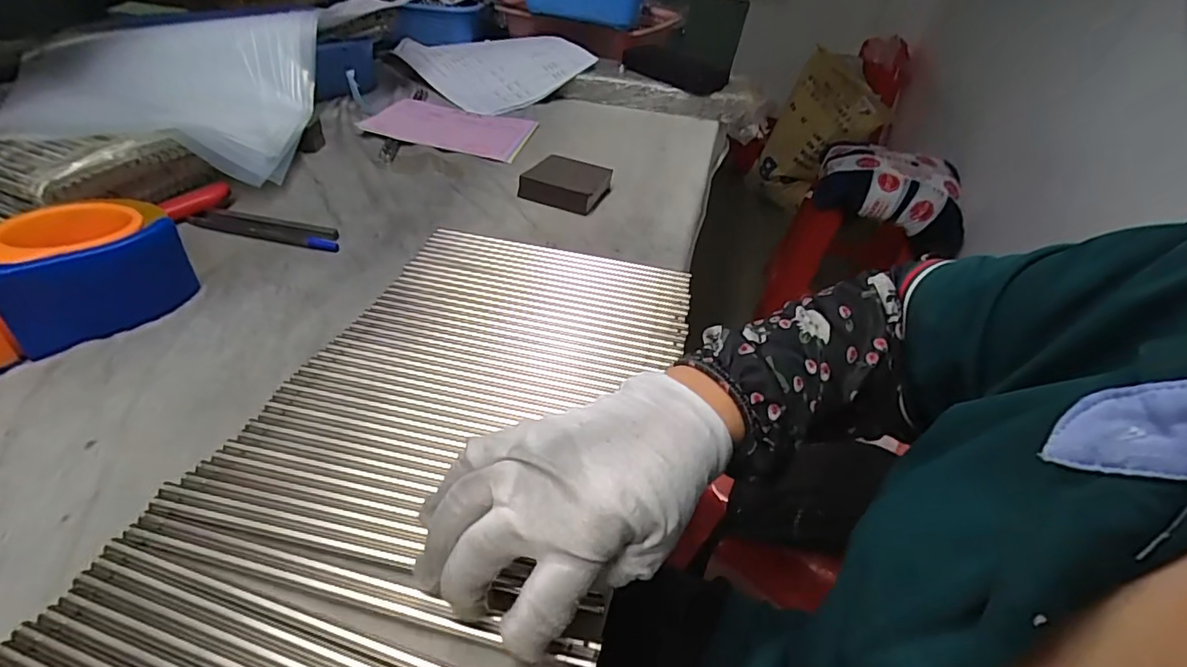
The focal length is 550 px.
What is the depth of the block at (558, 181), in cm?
58.0
